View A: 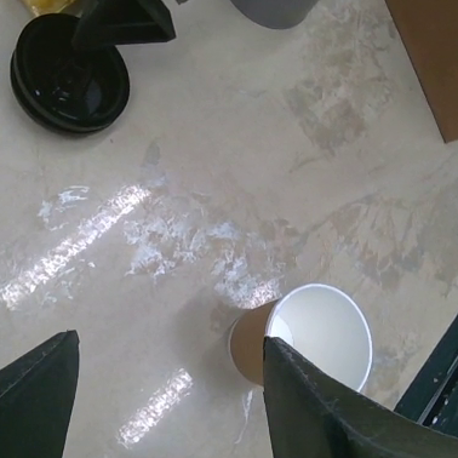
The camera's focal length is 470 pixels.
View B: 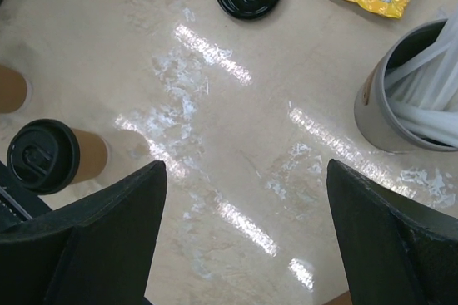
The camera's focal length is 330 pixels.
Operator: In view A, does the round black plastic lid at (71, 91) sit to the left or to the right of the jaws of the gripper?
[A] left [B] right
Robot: [A]
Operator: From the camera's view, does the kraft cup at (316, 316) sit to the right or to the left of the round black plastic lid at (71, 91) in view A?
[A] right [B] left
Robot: [A]
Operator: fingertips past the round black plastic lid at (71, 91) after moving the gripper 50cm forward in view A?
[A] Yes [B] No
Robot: [A]
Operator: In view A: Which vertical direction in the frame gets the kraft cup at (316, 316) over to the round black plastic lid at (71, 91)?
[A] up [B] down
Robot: [A]
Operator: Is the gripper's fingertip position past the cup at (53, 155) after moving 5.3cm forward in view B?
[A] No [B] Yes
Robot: [A]
